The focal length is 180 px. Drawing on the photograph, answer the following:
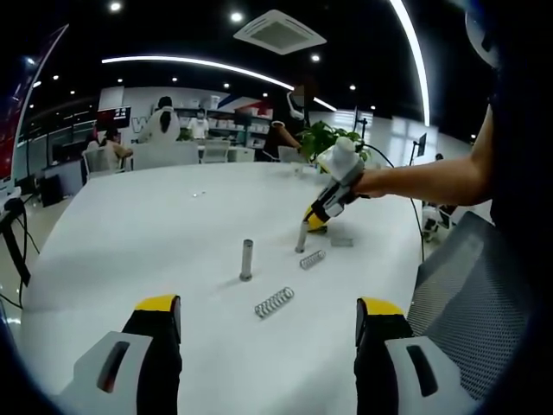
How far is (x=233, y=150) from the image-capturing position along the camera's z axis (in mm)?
3061

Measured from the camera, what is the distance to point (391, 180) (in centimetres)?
28.2

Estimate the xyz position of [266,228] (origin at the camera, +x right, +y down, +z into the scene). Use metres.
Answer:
(-0.015, 0.029, 0.381)

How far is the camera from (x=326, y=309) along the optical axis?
19.6 cm

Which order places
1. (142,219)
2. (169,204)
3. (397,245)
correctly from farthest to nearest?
(169,204)
(397,245)
(142,219)

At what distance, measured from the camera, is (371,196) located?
0.32 m

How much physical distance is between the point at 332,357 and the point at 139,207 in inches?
20.04

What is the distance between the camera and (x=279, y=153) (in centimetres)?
159.1

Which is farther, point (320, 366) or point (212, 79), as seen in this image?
point (212, 79)

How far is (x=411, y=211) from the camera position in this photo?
722mm

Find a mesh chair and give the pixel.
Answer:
[484,293]

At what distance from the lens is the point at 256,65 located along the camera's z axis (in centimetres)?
315.7

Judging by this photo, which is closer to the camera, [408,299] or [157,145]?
[408,299]

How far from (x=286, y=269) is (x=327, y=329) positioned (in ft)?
0.38

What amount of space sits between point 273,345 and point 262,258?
0.15 meters

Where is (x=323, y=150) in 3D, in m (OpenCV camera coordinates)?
(0.245, -0.319, 0.838)

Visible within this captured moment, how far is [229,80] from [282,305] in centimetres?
550.6

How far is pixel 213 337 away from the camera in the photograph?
145mm
